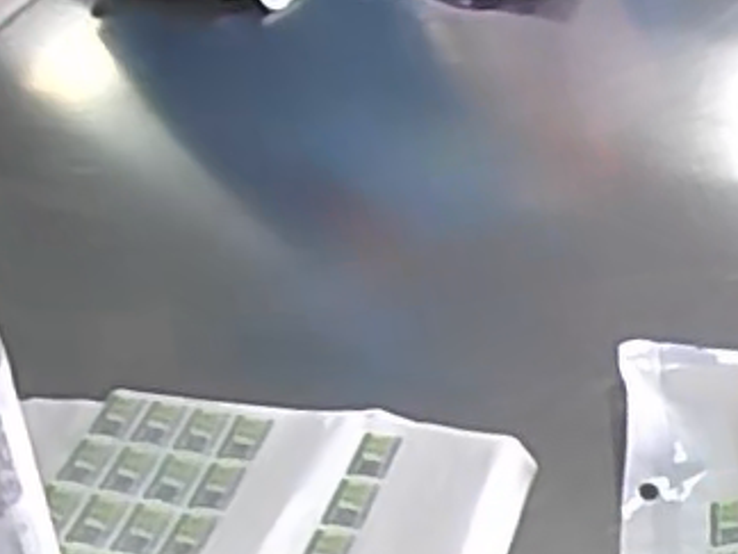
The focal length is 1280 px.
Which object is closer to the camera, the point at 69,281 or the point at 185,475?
the point at 185,475

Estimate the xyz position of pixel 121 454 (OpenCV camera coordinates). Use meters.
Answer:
(-0.103, 0.075, 0.554)

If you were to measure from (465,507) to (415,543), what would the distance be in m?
0.025

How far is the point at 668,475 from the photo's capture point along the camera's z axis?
20.29 inches

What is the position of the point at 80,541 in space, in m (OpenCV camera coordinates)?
(-0.112, 0.103, 0.517)

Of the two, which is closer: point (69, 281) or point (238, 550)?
point (238, 550)

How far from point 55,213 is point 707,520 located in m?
1.055

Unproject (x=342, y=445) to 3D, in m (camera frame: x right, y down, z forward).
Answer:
(-0.010, 0.071, 0.544)

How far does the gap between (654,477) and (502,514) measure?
65mm

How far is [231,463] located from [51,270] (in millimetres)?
972

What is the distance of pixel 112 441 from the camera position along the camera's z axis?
22.06 inches

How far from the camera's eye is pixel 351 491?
1.700ft

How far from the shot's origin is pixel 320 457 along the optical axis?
54.0 cm

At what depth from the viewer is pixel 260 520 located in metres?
0.515

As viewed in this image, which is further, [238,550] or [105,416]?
[105,416]

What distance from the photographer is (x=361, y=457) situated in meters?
0.535

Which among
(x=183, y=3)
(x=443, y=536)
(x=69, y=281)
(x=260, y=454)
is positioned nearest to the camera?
(x=443, y=536)

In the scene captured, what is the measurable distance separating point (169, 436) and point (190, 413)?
15 mm

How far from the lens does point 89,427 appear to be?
567mm

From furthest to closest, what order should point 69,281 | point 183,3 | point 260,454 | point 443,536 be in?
point 69,281
point 183,3
point 260,454
point 443,536

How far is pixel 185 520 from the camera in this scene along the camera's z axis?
52.0 centimetres

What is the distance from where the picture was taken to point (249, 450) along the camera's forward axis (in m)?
0.547

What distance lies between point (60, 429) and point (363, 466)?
0.136 metres
